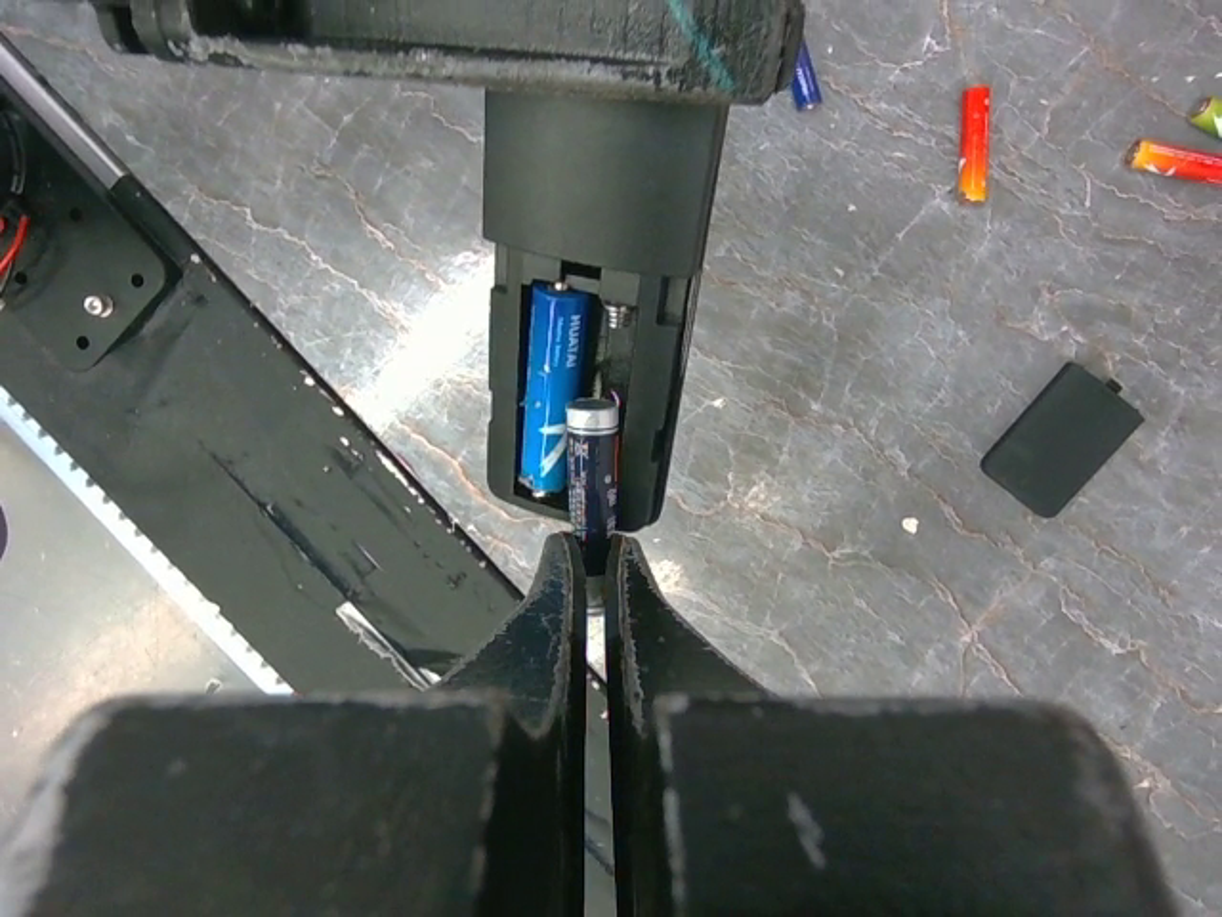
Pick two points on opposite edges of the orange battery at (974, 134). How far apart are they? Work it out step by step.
True size: about 4.3 cm
Edges: (971, 201), (977, 87)
Size in the image = sqrt((977 - 971)^2 + (201 - 87)^2) = 114 px
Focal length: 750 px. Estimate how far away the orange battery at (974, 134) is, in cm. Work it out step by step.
Depth = focal length * true size / size in the image = 750 * 4.3 / 114 = 28.3 cm
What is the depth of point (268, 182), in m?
0.329
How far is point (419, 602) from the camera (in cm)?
34.8
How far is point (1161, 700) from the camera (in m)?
0.322
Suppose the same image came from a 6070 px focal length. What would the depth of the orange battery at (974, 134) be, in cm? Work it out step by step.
Depth = focal length * true size / size in the image = 6070 * 4.3 / 114 = 229.0 cm
